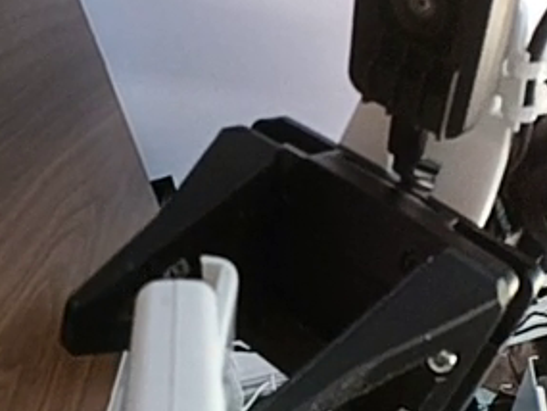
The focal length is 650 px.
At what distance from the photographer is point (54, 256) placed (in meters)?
0.37

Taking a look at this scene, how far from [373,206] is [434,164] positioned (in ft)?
0.12

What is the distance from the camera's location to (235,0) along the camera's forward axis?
0.66m

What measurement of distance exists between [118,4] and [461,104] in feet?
1.86

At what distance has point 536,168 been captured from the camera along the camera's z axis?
8.67 inches

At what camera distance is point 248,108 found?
69.9cm

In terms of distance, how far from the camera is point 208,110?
69.4cm

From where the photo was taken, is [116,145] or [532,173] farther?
[116,145]

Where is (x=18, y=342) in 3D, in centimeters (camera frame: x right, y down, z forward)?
(-12.6, 6.8, 29.7)

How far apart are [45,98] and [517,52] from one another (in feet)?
1.19

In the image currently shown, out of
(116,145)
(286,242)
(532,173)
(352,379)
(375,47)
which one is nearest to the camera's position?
(352,379)

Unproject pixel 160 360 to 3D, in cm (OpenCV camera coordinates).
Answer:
(-1.8, 2.5, 10.2)

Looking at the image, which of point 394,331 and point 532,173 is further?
point 532,173

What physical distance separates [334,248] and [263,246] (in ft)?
0.07

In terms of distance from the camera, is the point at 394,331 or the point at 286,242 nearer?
the point at 394,331

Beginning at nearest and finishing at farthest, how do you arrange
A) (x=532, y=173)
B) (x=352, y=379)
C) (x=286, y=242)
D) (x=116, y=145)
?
(x=352, y=379) → (x=286, y=242) → (x=532, y=173) → (x=116, y=145)

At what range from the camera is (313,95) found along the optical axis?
696 mm

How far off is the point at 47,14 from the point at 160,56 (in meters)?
0.19

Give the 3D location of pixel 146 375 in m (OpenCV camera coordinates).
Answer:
(-0.020, 0.027, 0.099)

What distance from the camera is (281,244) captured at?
0.20m

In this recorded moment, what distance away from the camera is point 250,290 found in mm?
200

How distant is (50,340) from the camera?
336 millimetres

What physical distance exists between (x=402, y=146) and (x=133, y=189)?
43.9 centimetres
